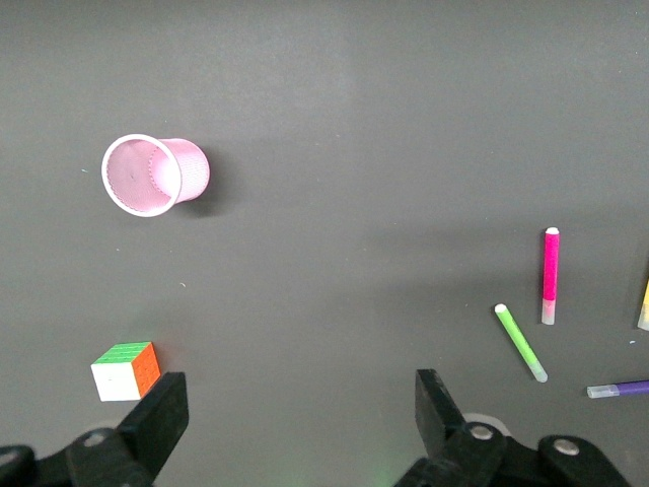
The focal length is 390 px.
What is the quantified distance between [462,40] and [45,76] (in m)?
0.526

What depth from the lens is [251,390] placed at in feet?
1.984

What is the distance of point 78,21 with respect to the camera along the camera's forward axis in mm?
484

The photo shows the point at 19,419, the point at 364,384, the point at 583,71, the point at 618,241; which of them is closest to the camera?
the point at 583,71

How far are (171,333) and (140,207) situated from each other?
0.734 feet

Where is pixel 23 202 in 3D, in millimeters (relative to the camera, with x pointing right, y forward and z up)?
(-433, 555, 65)

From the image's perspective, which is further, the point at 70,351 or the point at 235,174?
the point at 70,351

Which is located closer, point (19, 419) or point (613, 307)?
point (613, 307)

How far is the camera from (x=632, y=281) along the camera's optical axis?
1.670 feet

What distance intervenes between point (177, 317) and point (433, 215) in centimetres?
39.4

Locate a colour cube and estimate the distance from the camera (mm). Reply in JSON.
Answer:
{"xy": [127, 370], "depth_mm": 549}

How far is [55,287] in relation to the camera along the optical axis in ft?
1.925

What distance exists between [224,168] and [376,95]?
8.47 inches

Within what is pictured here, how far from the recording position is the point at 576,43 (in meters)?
0.444

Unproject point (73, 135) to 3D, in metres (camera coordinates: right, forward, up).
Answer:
(-0.341, 0.523, 0.151)

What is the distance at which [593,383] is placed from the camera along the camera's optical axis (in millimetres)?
552

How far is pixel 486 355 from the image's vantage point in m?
0.555

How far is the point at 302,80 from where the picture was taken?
0.479m
